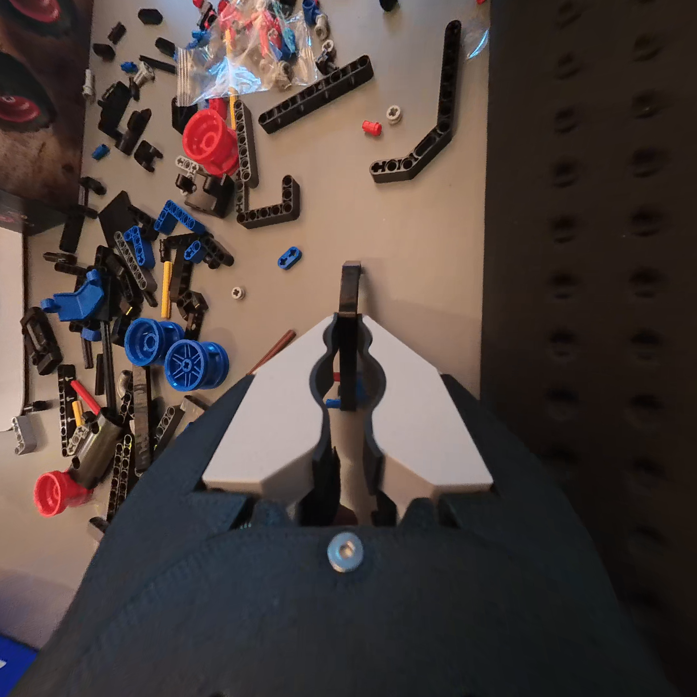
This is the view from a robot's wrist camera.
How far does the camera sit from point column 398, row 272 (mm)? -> The depth is 151 millimetres.
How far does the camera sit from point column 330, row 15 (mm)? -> The depth is 173 millimetres.
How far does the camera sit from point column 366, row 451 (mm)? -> The depth is 74 millimetres.
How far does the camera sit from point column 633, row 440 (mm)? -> The depth is 100 millimetres.
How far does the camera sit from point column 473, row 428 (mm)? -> The depth is 76 millimetres.
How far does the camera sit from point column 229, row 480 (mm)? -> The depth is 64 millimetres.
